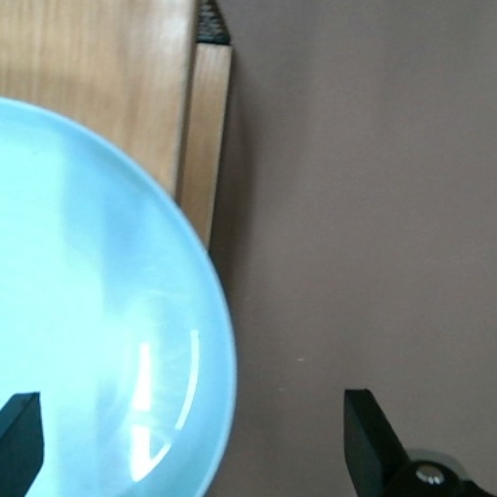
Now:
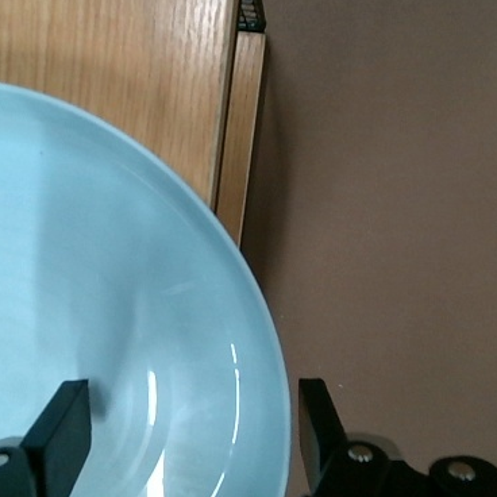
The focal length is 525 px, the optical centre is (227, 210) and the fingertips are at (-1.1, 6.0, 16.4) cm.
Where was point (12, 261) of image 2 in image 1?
[12, 241]
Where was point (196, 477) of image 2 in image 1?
[163, 415]
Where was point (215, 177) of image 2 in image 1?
[177, 173]
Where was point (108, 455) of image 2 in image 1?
[90, 402]
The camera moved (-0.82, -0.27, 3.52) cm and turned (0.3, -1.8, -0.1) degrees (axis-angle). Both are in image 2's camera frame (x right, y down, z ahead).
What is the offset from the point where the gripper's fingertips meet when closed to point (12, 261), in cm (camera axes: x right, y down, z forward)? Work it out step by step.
In image 1: (12, 241)
Lens distortion: small
Without the rotation = (12, 241) rotated by (-0.3, 1.8, 0.1) degrees = (31, 243)
Disparity in x = 31 - 12 = 19 px
Pixels from centre = 31 - 227 = -196 px
Depth = (focal length * move right - pixels from centre * move ahead) / disparity = (525 * (-0.82) - (-196) * 3.52) / 19 = (-430.5 - (-689.92)) / 19 = 259.42 / 19 = 13.7 cm
Right of the camera = (x - centre x) * depth / focal length = (12 - 227) * 13.7 / 525 = -5.6 cm
Down from the camera = (y - centre y) * depth / focal length = (261 - 210) * 13.7 / 525 = 1.3 cm
Offset = (right, down, depth) - fingertips = (-5.6, 1.3, 13.7) - (-1.1, 6.0, 16.4) = (-4.5, -4.7, -2.7) cm
Between the fingers? no
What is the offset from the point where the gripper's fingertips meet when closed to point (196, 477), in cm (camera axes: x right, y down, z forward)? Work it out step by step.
In image 1: (163, 415)
Lens distortion: small
Without the rotation = (163, 415) rotated by (-0.3, 1.8, 0.1) degrees = (179, 417)
Disparity in y = 417 - 477 = -60 px
Pixels from centre = 417 - 210 = 207 px
Depth = (focal length * move down - pixels from centre * move ahead) / disparity = (525 * (-0.27) - 207 * 3.52) / (-60) = (-141.75 - 728.64) / (-60) = -870.39 / (-60) = 14.5 cm
Right of the camera = (x - centre x) * depth / focal length = (196 - 227) * 14.5 / 525 = -0.9 cm
Down from the camera = (y - centre y) * depth / focal length = (477 - 210) * 14.5 / 525 = 7.4 cm
Offset = (right, down, depth) - fingertips = (-0.9, 7.4, 14.5) - (-1.1, 6.0, 16.4) = (0.2, 1.4, -1.9) cm
Between the fingers? maybe
